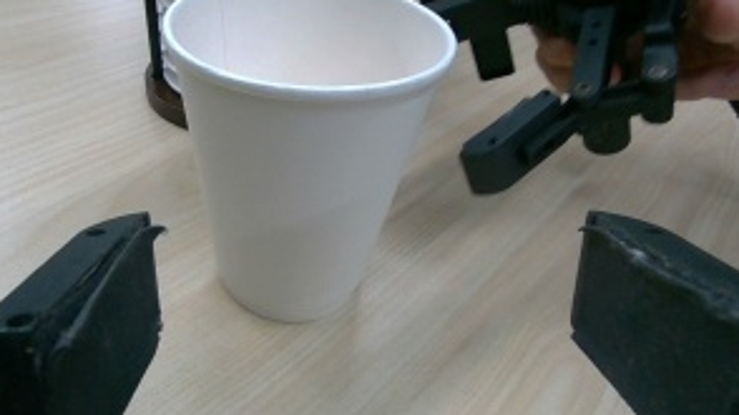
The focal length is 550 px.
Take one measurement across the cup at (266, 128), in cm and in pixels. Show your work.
True size ≈ 7.2 cm
Edges: (183, 94), (399, 184)
Size in pixels = √((399 - 183)² + (184 - 94)²) = 234 px
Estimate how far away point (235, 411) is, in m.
0.182
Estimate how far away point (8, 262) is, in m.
0.220
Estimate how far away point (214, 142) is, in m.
0.157
